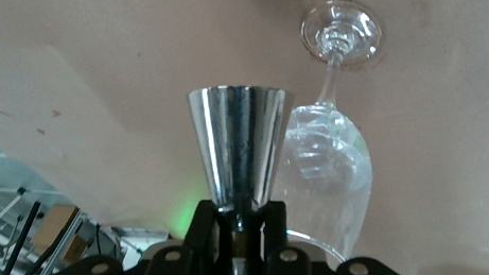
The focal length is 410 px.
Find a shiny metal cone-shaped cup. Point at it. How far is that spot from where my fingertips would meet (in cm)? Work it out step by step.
Where the fingertips would meet: pixel (240, 240), depth ≈ 16.4 cm
Shiny metal cone-shaped cup: pixel (240, 120), depth ≈ 13.9 cm
Ahead = object depth − fingertip depth = 13.9 − 16.4 = -2.5 cm
Right of the fingertips ≈ 0.2 cm
Down from the fingertips ≈ -5.0 cm
Straight-line distance = √(ahead² + right² + down²) = √((-2.5)² + 0.2² + (-5.0)²) = 5.6 cm
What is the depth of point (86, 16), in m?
0.422
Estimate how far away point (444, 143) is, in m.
0.421
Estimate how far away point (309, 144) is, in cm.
26.3
